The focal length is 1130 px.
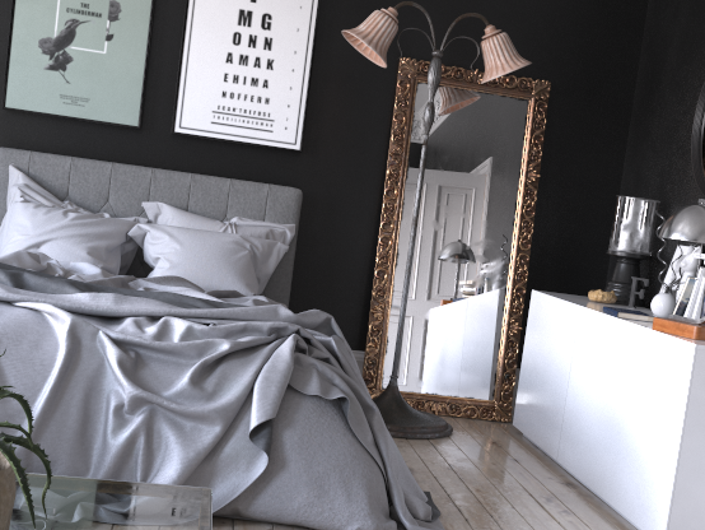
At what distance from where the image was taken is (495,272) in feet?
23.5

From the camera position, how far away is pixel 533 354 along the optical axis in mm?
6569

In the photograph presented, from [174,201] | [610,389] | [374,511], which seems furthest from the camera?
[174,201]

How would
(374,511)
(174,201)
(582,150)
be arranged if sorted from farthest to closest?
1. (582,150)
2. (174,201)
3. (374,511)

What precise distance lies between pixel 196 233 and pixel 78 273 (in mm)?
901

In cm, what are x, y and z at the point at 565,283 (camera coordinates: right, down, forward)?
(140, 12, 735)

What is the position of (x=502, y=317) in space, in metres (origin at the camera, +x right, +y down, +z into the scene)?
(0.96, 0.34, 7.16)

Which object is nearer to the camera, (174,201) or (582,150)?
(174,201)

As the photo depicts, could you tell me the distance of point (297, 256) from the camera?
7137 mm

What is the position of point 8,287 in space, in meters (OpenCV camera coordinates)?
(-1.41, 0.10, 4.76)

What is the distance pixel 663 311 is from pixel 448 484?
4.60 ft

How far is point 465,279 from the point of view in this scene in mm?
7132

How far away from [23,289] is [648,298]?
362cm

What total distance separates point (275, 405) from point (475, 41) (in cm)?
301

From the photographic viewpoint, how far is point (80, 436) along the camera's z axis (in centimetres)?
423

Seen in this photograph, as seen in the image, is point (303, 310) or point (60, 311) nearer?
point (60, 311)

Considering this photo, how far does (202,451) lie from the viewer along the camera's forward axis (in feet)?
13.8

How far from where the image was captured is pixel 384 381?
705 cm

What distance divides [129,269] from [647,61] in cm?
349

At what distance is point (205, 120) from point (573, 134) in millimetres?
2338

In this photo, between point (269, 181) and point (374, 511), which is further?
point (269, 181)

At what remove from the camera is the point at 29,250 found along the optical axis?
20.3 feet

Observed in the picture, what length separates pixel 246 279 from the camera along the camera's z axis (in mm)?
6359
